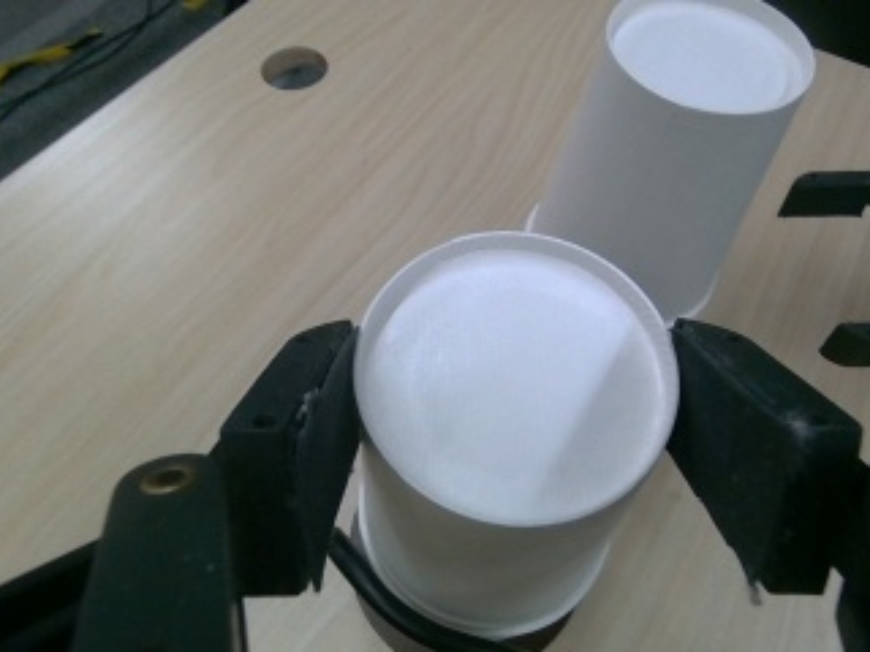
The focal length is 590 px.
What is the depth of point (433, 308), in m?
0.098
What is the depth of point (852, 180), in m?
0.271
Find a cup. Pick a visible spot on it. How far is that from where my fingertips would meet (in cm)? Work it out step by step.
Where the fingertips would meet: pixel (507, 365), depth: about 11.4 cm
Cup: pixel (702, 74), depth: about 14.7 cm
Ahead = object depth - fingertip depth = 14.7 - 11.4 = 3.3 cm
Right of the fingertips: about 5.2 cm
Down from the fingertips: about -7.1 cm
Straight-line distance = sqrt(ahead^2 + right^2 + down^2) = sqrt(3.3^2 + 5.2^2 + (-7.1)^2) = 9.4 cm
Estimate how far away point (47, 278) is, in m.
0.344
